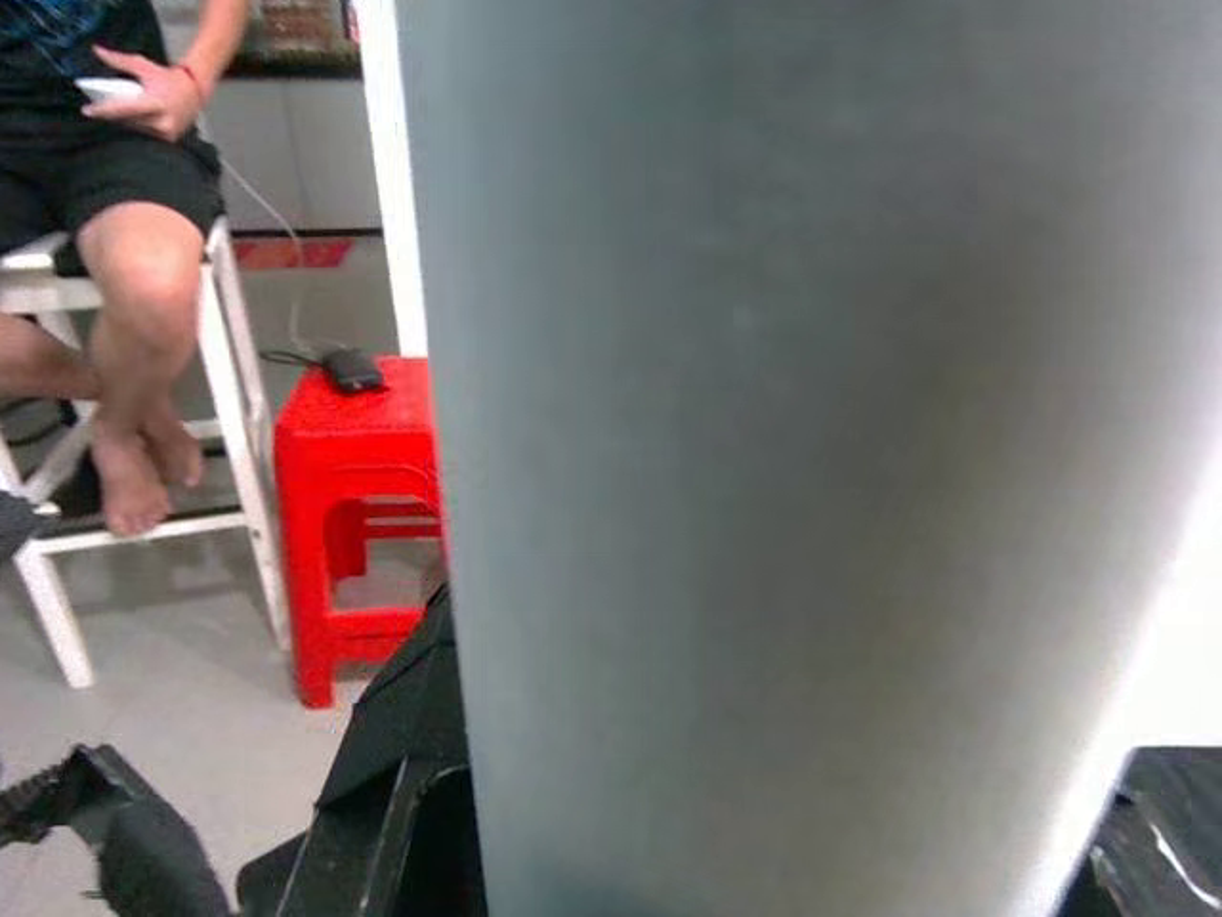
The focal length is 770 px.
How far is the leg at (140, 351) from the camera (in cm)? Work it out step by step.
Physical size ≈ 41.5 cm
Opposite edges: (140, 203), (140, 533)
Apparent size = 533 − 203 = 330 px
Distance = focal length × physical size / apparent size = 770 × 41.5 / 330 = 96.8 cm
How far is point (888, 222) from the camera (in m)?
0.04
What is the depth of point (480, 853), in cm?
6.4
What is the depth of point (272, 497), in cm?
117.2
